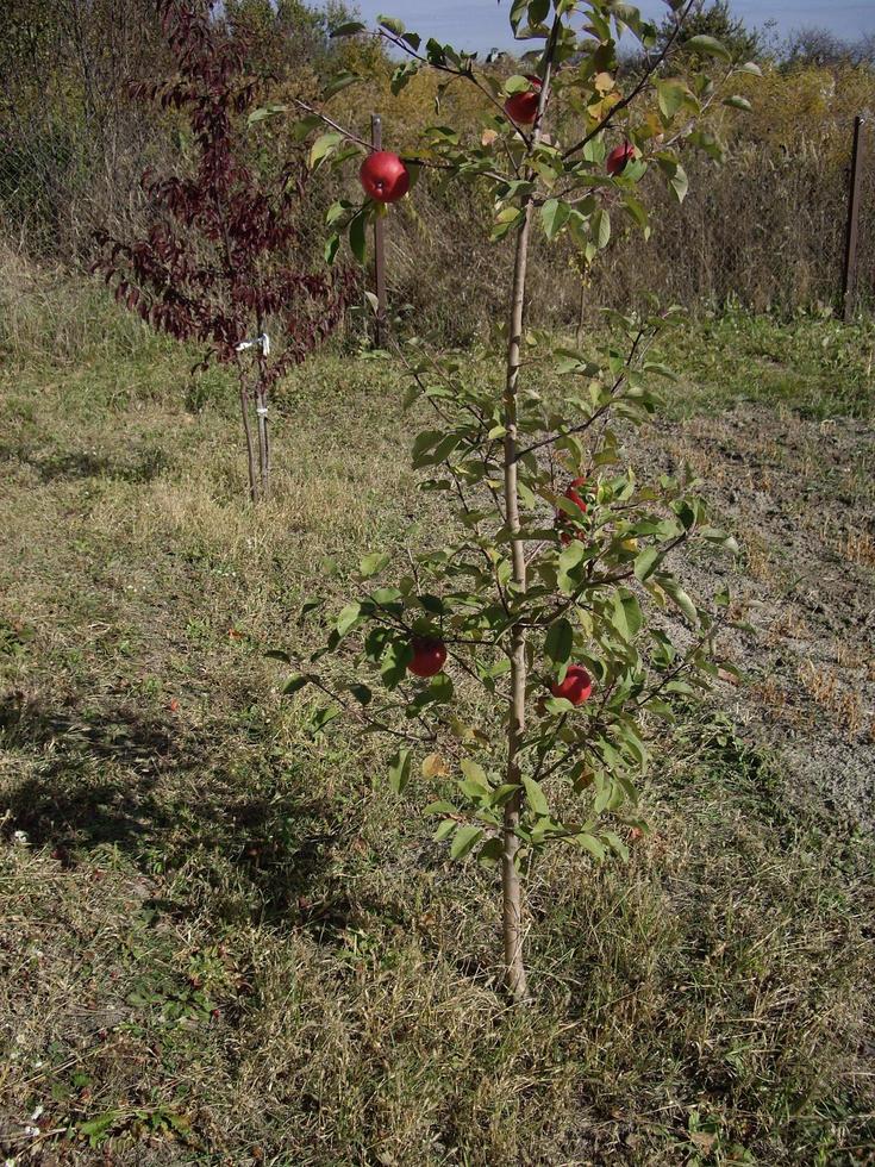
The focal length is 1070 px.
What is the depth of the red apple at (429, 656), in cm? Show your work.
Endpoints: (426, 638), (426, 678)
Real size: about 7.4 cm
Size in the image = 678 - 638 = 40 px
Depth = focal length * real size / size in the image = 1070 * 7.4 / 40 = 197.9 cm
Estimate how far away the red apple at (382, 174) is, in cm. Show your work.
Endpoints: (383, 150), (383, 204)
Real size: about 9.3 cm
Size in the image = 204 - 150 = 54 px
Depth = focal length * real size / size in the image = 1070 * 9.3 / 54 = 184.3 cm
